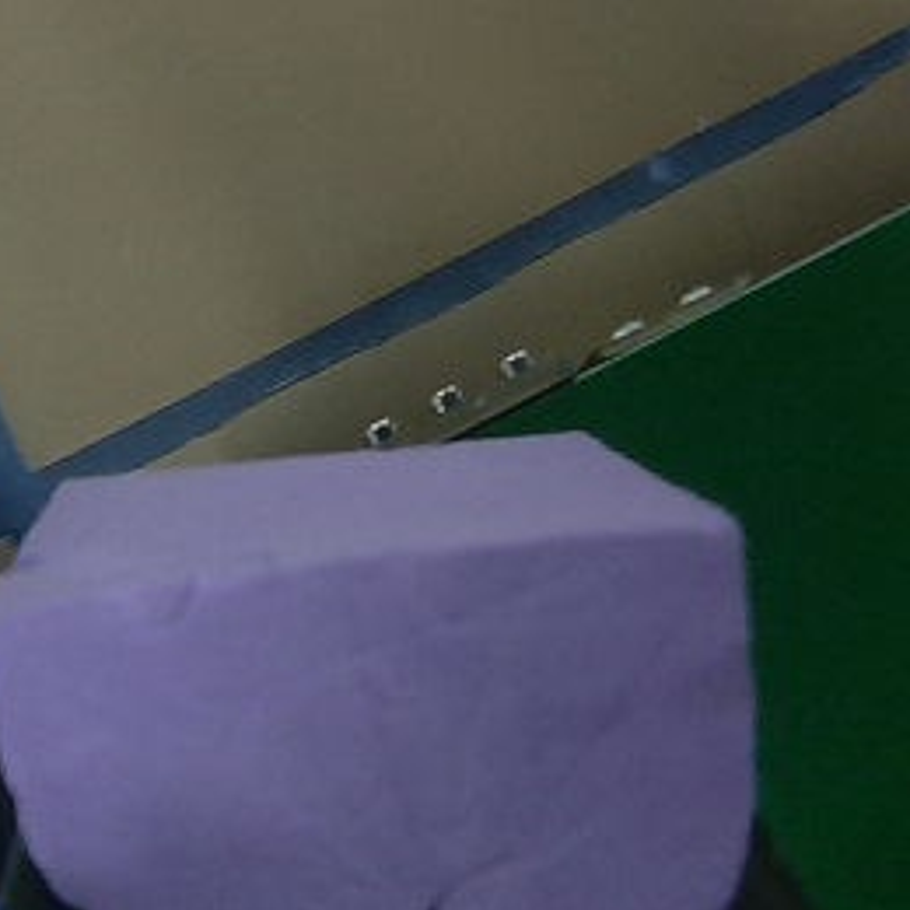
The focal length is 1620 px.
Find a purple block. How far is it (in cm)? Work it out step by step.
Pixel: (376, 733)
Opposite edges: (8, 777), (750, 777)
Apparent span = 750 - 8 = 742 px
Real span ≈ 5.8 cm
Depth = focal length * real span / apparent span = 1620 * 5.8 / 742 = 12.7 cm
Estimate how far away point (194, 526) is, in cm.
13.8
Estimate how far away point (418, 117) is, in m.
0.39
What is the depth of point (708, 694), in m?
0.13
